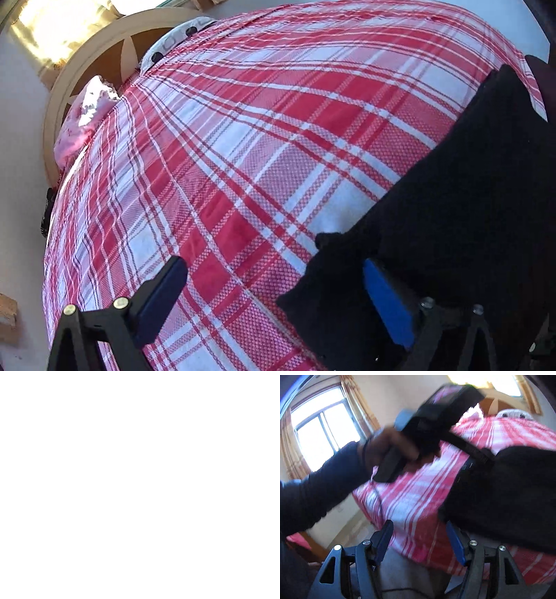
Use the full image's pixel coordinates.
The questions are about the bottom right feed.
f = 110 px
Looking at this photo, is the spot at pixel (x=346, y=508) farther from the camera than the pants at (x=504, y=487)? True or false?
true

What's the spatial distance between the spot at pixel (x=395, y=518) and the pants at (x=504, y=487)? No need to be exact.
approx. 0.19 m

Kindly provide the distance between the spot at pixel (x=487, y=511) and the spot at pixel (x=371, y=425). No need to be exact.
approx. 1.68 m

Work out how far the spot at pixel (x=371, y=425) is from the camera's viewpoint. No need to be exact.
approx. 1.19 m

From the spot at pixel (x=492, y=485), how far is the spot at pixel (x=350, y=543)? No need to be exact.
approx. 1.61 m

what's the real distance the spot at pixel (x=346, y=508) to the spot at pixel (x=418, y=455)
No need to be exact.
approx. 1.66 m

